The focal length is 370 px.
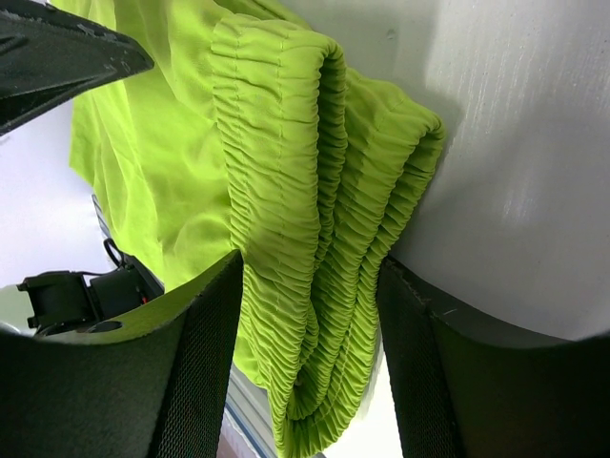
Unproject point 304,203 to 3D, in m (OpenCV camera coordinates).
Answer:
(-0.001, -0.010, 0.128)

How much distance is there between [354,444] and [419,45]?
20.7cm

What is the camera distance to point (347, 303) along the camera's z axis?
0.156 m

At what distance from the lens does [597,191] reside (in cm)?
9.0

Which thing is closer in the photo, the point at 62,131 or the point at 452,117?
the point at 452,117

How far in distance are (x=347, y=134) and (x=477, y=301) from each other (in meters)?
0.073

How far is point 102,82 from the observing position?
5.35 inches

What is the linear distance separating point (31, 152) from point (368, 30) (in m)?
0.714

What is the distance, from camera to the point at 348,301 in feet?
0.508

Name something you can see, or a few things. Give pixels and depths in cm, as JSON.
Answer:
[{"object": "bunched elastic waistband", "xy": [287, 143], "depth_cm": 12.2}]

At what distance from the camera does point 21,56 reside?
122mm

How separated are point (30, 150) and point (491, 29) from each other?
757 mm

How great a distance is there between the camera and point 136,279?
0.536 metres

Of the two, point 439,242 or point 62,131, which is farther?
point 62,131

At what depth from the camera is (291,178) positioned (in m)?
0.126

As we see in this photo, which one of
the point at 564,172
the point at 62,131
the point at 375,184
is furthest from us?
the point at 62,131

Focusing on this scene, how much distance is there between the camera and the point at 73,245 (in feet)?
2.367

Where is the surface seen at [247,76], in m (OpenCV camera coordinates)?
(-0.021, -0.052, 0.122)
